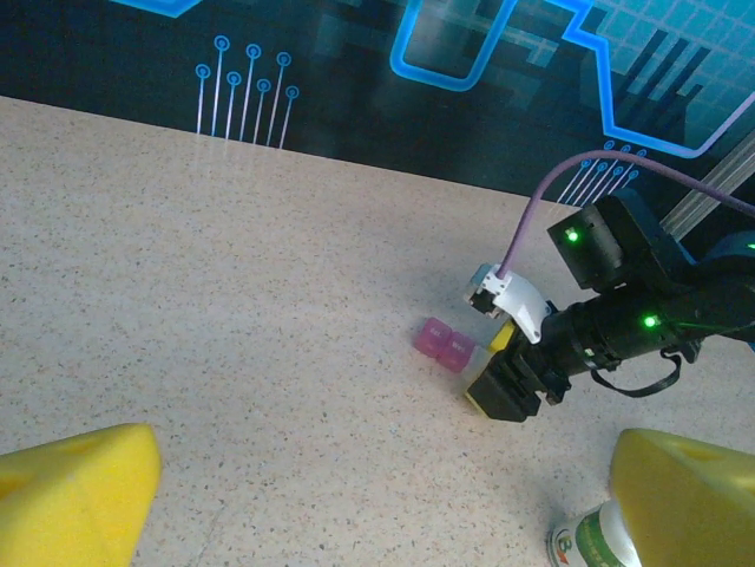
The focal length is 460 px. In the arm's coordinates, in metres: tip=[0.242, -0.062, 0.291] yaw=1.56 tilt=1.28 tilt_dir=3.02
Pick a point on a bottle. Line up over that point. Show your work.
Bottle: at (593, 541)
Going straight down, the gripper lands: below the picture
Gap right in the picture ≈ 0.252 m
Gap up in the picture ≈ 0.068 m
Picture right, in the arm's axes = (cos(yaw), sin(yaw)) = (cos(1.56), sin(1.56)) = (0.011, 1.000)
Picture up, in the arm's axes = (-sin(yaw), cos(yaw)) = (-1.000, 0.011)
Move = gap right × picture right + gap up × picture up = 0.252 × (0.011, 1.000) + 0.068 × (-1.000, 0.011) = (-0.065, 0.253) m
Target = tip + move = (0.242, -0.062) + (-0.065, 0.253) = (0.177, 0.191) m
Length of the move = √((-0.065)² + 0.253²) = 0.261 m
Lined up before moving (within 0.02 m)? 0.261 ≥ 0.02, so no
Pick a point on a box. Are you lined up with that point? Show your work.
Box: at (444, 344)
Going straight down, the gripper lands: below the picture
Gap right in the picture ≈ 0.157 m
Gap up in the picture ≈ 0.252 m
Picture right, in the arm's axes = (cos(yaw), sin(yaw)) = (cos(1.56), sin(1.56)) = (0.011, 1.000)
Picture up, in the arm's axes = (-sin(yaw), cos(yaw)) = (-1.000, 0.011)
Move = gap right × picture right + gap up × picture up = 0.157 × (0.011, 1.000) + 0.252 × (-1.000, 0.011) = (-0.250, 0.160) m
Target = tip + move = (0.242, -0.062) + (-0.250, 0.160) = (-0.008, 0.098) m
Length of the move = √((-0.250)² + 0.160²) = 0.297 m
Lined up (within 0.02 m)? 0.297 ≥ 0.02, so no
